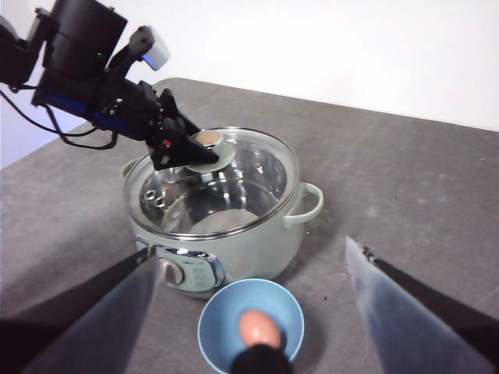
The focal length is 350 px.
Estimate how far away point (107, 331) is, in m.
0.09
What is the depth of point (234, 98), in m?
0.96
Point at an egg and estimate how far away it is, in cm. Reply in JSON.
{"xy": [260, 327], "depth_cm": 40.6}
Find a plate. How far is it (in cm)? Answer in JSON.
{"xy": [214, 327], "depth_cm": 41.8}
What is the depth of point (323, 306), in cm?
46.1
